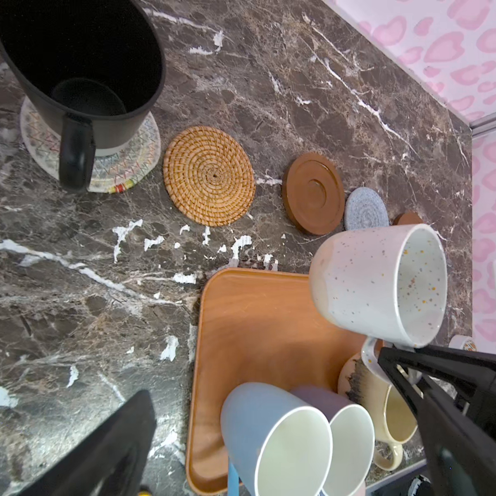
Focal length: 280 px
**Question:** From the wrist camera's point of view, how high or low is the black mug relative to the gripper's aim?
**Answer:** Up 11.7 cm

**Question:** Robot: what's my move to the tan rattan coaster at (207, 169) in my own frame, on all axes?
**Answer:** Left 8.6 cm / up 2.0 cm / forward 25.2 cm

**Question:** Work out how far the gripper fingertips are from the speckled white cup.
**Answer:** 13.1 cm

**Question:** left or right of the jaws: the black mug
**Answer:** Left

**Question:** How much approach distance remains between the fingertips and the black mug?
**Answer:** 20.3 cm

